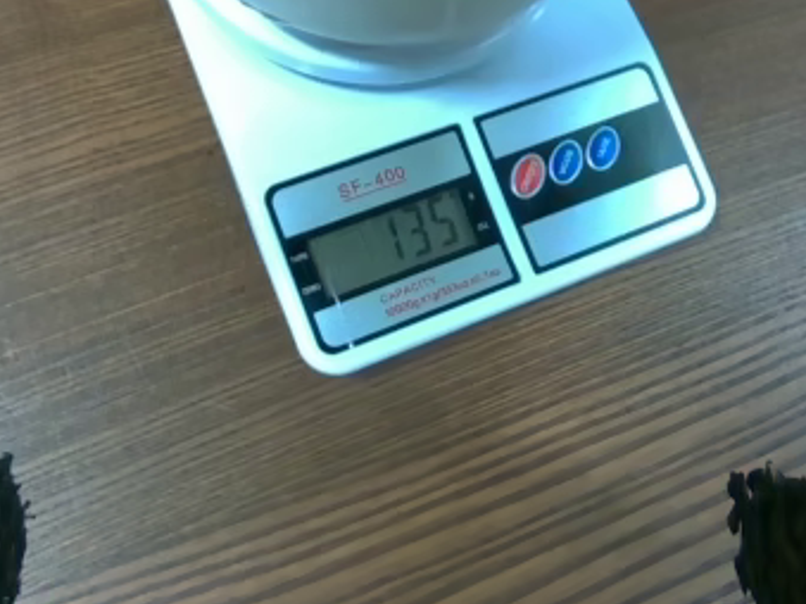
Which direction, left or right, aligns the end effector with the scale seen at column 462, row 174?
Right.

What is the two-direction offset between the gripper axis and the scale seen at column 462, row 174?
Right 2.1 centimetres, then down 2.0 centimetres.

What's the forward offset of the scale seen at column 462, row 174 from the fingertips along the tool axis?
16.5 centimetres.

